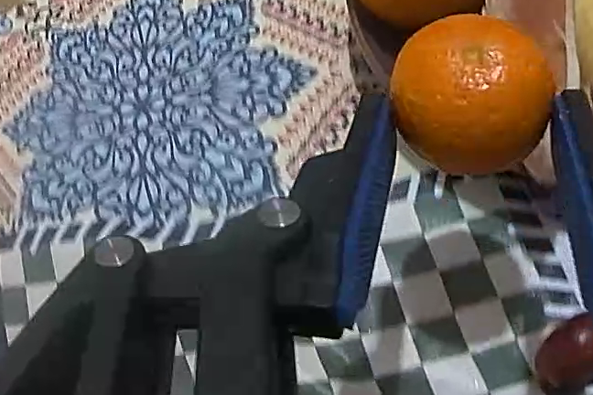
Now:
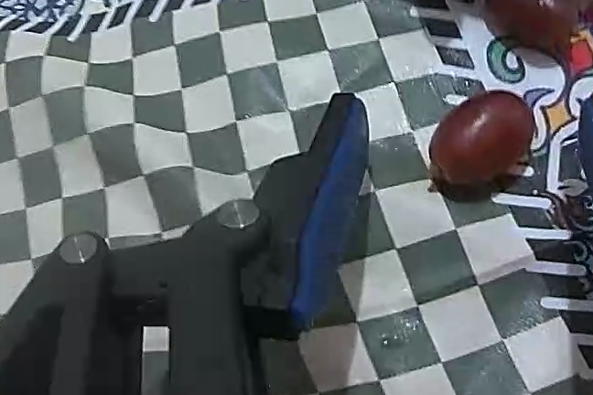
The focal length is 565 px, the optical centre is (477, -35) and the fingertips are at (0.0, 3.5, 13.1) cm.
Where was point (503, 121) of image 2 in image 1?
out of view
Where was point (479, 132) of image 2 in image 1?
[579, 348]
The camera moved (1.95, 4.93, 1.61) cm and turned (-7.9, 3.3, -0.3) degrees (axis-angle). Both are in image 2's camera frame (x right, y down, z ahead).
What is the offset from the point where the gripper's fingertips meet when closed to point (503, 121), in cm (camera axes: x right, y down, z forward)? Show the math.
Match in image 1: out of view, so can't triangulate
Depth ≈ 12.9 cm
Right of the camera = (x - centre x) × depth / focal length = (503 - 477) × 12.9 / 565 = 0.6 cm
Down from the camera = (y - centre y) × depth / focal length = (121 - (-35)) × 12.9 / 565 = 3.6 cm
Offset = (right, down, depth) - fingertips = (0.6, 3.6, 12.9) - (0.0, 3.5, 13.1) = (0.6, 0.1, -0.2) cm
Would closing now pinch that exact spot? yes
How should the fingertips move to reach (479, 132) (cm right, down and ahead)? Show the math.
Match in image 1: (579, 348)
Lens distortion: too large to triangulate
Depth ≈ 12.6 cm
Right of the camera = (x - centre x) × depth / focal length = (479 - 477) × 12.6 / 565 = 0.0 cm
Down from the camera = (y - centre y) × depth / focal length = (132 - (-35)) × 12.6 / 565 = 3.7 cm
Offset = (right, down, depth) - fingertips = (0.0, 3.7, 12.6) - (0.0, 3.5, 13.1) = (0.0, 0.2, -0.5) cm
Would closing now pinch that exact spot? yes
